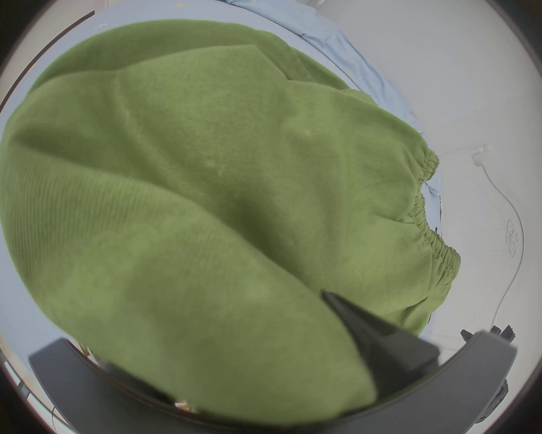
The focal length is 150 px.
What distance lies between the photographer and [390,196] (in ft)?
0.361

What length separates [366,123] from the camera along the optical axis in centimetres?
9.1

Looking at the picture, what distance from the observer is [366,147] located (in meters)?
0.095

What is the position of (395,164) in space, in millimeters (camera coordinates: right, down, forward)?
(101, -43, 98)

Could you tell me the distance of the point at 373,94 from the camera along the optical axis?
0.345 meters

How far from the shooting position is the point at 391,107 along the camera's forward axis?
366 millimetres

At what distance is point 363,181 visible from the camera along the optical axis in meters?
0.105

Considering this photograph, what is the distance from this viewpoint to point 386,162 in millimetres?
97

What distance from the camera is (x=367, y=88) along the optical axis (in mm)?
336

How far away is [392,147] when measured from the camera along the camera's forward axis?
0.311 ft
